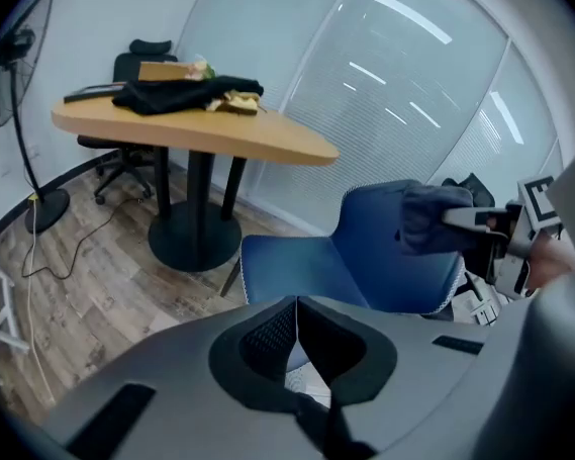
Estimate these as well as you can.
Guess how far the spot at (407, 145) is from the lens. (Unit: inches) Around 27 inches.
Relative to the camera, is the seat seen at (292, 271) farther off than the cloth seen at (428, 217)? Yep.
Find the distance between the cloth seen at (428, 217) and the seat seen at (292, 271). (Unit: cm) Around 36 centimetres.
